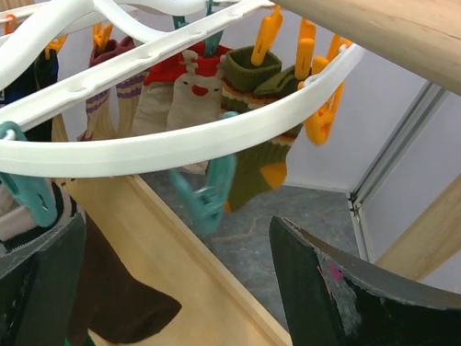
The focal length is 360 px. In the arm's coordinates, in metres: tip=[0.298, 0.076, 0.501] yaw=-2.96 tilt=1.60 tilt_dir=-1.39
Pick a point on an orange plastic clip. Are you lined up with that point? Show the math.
Orange plastic clip: pixel (271, 24)
Going straight down, the gripper lands: below the image
Error right in the image ≈ 0.100 m
Error up in the image ≈ 0.286 m
Image right, in the arm's axes = (cos(yaw), sin(yaw)) = (cos(-2.96), sin(-2.96)) = (-0.984, -0.181)
Image up, in the arm's axes = (-sin(yaw), cos(yaw)) = (0.181, -0.984)
Move = error right · image right + error up · image up = 0.100 · (-0.984, -0.181) + 0.286 · (0.181, -0.984) = (-0.047, -0.300) m
Goal = tip + move = (0.298, 0.076) + (-0.047, -0.300) = (0.251, -0.224) m
Length of the move = √((-0.047)² + (-0.300)²) = 0.304 m
Lined up (within 0.02 m)? 0.304 ≥ 0.02, so no
